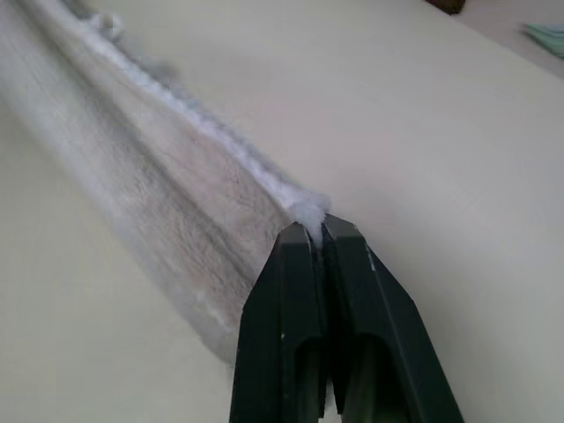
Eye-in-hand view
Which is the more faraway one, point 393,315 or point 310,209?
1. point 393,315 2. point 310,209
2.

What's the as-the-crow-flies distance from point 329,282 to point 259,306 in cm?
1.6cm

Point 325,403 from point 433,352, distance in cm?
2.5cm

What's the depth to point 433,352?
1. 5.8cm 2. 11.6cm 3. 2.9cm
1.

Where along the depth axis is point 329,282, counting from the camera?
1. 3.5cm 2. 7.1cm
2.

